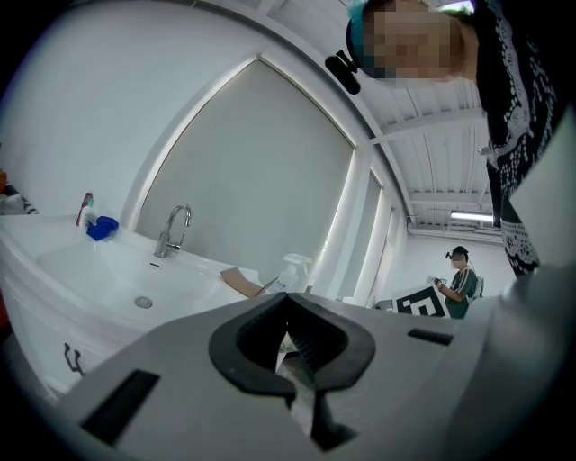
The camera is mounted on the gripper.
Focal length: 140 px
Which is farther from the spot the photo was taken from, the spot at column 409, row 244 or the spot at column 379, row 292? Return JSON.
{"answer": "spot at column 409, row 244"}
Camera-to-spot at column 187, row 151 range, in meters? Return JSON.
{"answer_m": 0.65}
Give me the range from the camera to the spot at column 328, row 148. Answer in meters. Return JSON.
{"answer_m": 1.30}
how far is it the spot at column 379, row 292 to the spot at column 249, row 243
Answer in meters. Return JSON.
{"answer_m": 2.74}
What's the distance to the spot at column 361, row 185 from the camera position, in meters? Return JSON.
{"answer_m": 1.43}
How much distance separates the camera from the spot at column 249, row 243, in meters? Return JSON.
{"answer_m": 0.95}
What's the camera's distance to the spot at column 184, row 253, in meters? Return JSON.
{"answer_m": 0.57}
